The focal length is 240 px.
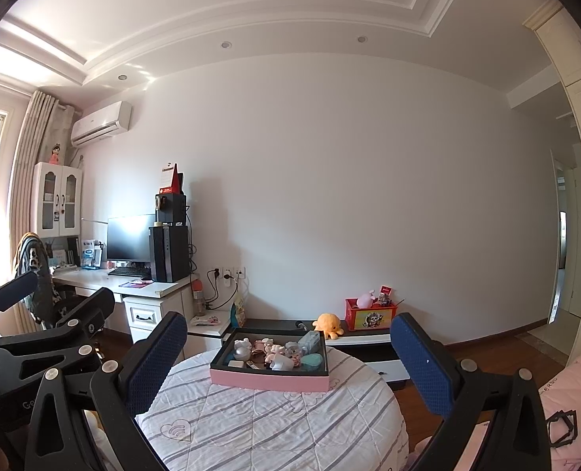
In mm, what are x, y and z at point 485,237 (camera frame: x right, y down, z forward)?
(1691, -8, 1619)

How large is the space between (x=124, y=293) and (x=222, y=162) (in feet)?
3.778

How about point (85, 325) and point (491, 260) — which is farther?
point (491, 260)

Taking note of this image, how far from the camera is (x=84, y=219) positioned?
1818 mm

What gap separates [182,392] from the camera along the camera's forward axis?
0.432 metres

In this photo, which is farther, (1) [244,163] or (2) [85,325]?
(1) [244,163]

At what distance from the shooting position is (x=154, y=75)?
5.598 ft

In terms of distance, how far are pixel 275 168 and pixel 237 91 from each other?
30.28 inches

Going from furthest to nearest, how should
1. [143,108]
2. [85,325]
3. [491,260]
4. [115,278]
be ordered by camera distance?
[143,108]
[491,260]
[115,278]
[85,325]

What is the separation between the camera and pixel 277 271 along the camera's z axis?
170.7cm

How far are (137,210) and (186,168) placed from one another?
0.572 m

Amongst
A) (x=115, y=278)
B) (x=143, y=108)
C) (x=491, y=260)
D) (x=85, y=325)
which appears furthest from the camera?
(x=143, y=108)

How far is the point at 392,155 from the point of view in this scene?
1.665 metres

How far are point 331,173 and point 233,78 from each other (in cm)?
117.2

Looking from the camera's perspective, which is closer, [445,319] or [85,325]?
[85,325]

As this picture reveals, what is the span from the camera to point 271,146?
1.708 m

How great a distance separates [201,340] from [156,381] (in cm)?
149.0

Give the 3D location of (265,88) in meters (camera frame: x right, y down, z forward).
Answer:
(-0.195, -1.191, 1.703)

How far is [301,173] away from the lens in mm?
1699

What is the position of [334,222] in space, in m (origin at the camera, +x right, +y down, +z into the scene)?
(0.303, -0.095, 1.689)

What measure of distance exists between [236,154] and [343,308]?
4.520ft

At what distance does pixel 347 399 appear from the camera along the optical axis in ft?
1.418

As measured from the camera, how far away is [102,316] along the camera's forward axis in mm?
107
